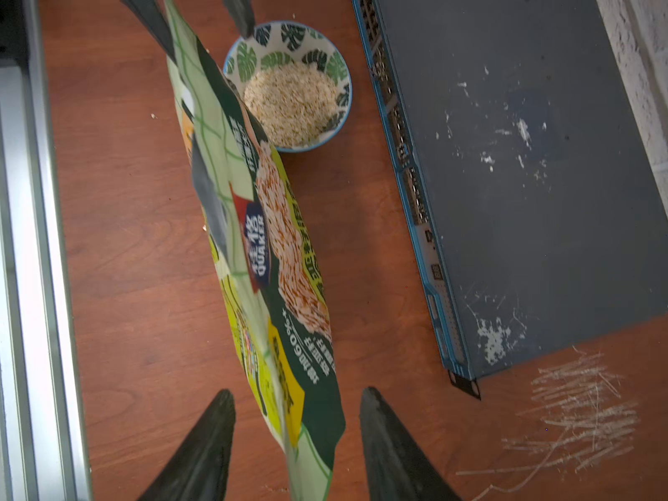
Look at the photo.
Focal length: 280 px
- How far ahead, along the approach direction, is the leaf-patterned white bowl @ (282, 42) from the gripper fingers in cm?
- 27.1 cm
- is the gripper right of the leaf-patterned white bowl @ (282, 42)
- yes
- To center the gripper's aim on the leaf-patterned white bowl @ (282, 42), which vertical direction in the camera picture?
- up
